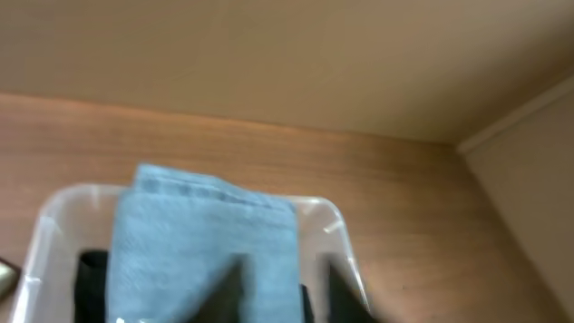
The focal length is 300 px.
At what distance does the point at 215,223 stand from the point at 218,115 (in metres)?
0.312

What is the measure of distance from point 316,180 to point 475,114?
1.588 ft

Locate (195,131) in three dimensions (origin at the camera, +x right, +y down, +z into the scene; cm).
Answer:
(-15.4, -5.1, 49.6)

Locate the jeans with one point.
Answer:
(209,239)

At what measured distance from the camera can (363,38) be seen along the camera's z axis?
457mm

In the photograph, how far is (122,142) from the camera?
1.403 feet

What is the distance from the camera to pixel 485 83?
2.068 feet

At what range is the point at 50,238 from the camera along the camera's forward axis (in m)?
0.221

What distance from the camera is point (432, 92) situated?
61.5 centimetres

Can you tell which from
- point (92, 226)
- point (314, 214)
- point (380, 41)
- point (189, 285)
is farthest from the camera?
point (380, 41)

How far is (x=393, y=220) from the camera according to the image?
1.876ft

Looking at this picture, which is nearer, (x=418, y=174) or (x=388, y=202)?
(x=388, y=202)

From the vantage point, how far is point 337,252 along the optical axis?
31.6 centimetres

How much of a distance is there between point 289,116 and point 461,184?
503mm

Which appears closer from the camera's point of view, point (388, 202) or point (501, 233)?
point (388, 202)

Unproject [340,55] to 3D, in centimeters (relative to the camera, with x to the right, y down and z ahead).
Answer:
(8.7, -17.1, 47.6)

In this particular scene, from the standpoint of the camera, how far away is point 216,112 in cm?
52.2

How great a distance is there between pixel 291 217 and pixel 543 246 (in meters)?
0.718
